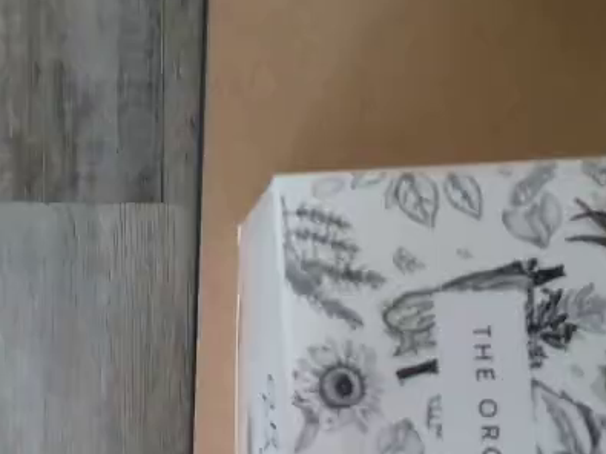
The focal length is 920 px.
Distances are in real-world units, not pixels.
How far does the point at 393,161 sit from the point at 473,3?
0.215ft

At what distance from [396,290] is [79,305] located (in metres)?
0.272

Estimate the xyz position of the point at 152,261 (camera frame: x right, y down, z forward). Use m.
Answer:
(-0.066, 0.015, 0.404)

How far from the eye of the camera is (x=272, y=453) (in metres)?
0.173

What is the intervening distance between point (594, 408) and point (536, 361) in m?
0.012

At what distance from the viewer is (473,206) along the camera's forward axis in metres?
0.154

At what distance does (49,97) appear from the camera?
0.401m

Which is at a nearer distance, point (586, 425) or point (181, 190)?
point (586, 425)

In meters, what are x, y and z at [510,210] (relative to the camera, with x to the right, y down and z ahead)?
(0.034, -0.003, 0.154)

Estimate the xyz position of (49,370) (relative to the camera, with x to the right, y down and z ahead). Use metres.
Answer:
(-0.109, 0.062, 0.395)

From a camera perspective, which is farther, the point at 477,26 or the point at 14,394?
the point at 14,394

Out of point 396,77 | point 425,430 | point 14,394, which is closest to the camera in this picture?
point 425,430

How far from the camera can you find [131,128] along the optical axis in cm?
40.5

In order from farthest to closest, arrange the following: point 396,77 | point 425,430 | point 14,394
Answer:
point 14,394 > point 396,77 > point 425,430

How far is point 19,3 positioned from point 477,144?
210 millimetres

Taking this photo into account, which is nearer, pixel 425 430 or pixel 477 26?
pixel 425 430

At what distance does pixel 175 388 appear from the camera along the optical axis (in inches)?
15.83

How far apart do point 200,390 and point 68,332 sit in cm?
9.3

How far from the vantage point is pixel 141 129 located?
1.332 feet

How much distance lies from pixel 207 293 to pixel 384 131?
0.288 ft

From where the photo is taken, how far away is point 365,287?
0.152 meters

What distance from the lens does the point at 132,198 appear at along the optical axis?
1.325ft

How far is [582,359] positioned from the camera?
15.2cm
